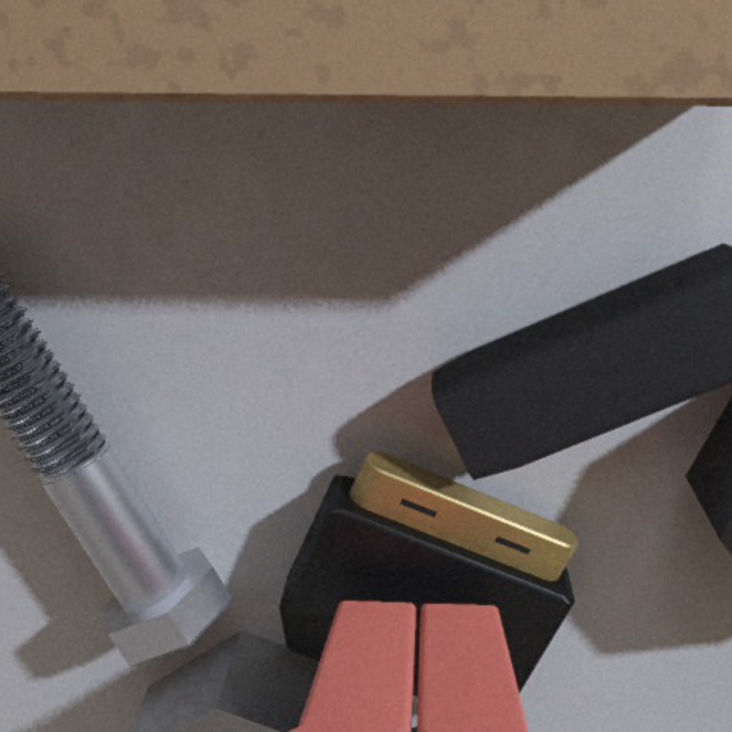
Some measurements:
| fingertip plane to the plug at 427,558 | 0.7 centimeters |
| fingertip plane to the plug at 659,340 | 0.6 centimeters |
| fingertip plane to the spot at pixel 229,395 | 1.7 centimeters |
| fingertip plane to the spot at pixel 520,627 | 0.7 centimeters |
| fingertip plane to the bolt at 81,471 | 0.5 centimeters |
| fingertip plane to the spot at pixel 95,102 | 1.7 centimeters |
